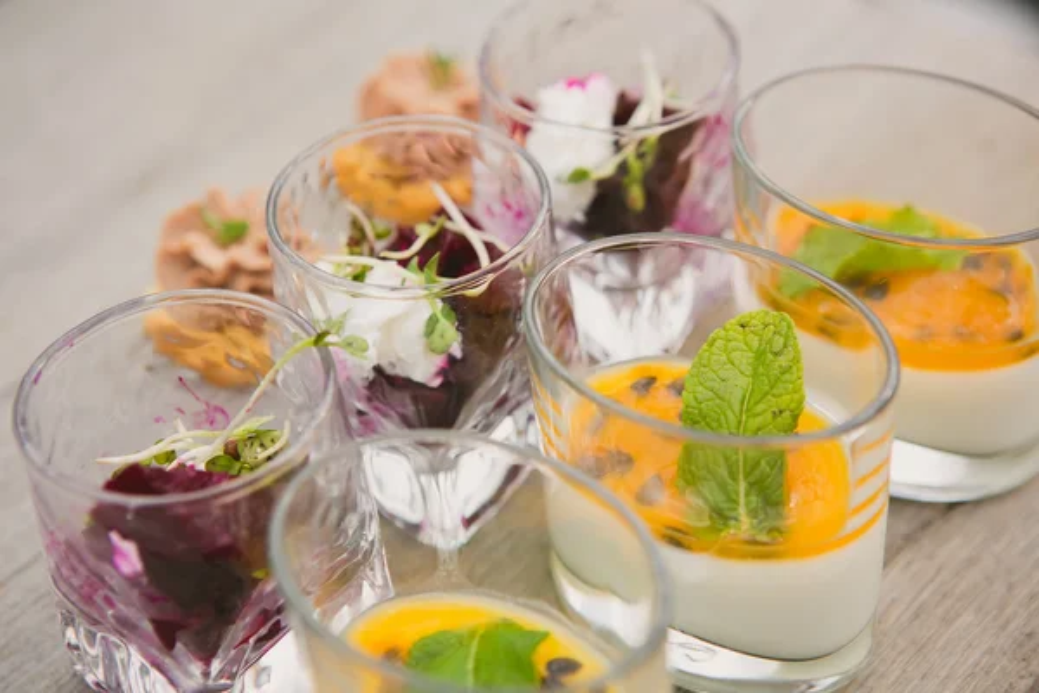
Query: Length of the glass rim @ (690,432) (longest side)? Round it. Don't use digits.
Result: Three inches.
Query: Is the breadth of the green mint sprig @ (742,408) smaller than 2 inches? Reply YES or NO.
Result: YES.
